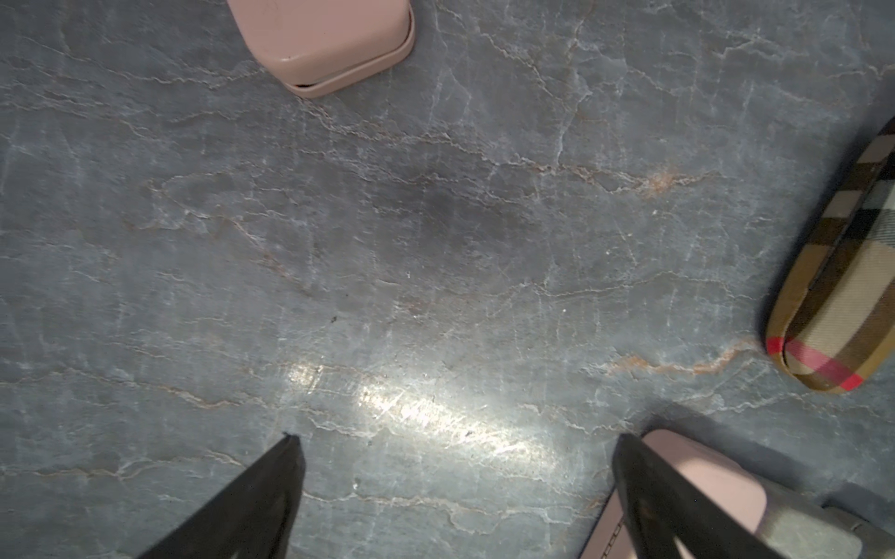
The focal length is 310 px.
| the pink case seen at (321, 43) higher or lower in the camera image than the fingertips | higher |
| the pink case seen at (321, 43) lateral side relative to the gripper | left |
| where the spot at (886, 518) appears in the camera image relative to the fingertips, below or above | below |
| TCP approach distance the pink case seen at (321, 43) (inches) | 3.4 |
